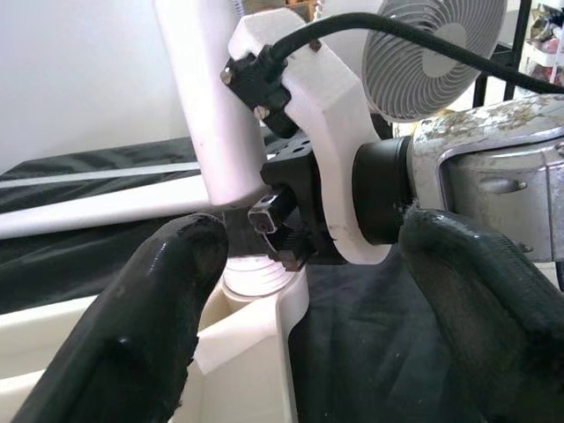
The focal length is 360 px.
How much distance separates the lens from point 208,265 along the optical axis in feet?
0.287

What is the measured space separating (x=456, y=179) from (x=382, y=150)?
0.097ft

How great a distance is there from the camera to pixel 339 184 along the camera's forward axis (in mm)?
136

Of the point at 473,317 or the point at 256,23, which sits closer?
the point at 473,317

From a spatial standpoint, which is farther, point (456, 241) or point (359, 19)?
point (359, 19)

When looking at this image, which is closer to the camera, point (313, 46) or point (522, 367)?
point (522, 367)

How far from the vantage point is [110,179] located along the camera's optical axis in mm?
431

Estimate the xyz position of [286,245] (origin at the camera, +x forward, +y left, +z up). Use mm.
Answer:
(157, -1, -16)

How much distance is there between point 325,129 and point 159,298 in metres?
0.086

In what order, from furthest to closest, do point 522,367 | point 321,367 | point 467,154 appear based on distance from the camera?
point 321,367
point 467,154
point 522,367

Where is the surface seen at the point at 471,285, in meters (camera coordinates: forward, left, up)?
(0.068, -0.036, -0.015)

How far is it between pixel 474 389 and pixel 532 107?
3.42 inches

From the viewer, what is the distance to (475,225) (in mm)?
75

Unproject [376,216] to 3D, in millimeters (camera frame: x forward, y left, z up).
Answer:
(138, -35, -3)

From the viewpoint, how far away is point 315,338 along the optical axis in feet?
0.734

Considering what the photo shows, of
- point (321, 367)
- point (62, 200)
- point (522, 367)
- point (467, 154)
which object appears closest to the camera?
point (522, 367)

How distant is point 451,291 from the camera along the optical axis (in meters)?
0.075

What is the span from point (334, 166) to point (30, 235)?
0.325m

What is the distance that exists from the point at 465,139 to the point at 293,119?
0.189 feet

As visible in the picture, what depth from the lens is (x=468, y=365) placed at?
0.070m

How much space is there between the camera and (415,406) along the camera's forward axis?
0.587ft

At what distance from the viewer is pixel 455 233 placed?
7.4cm

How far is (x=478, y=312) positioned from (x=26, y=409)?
7.6 centimetres
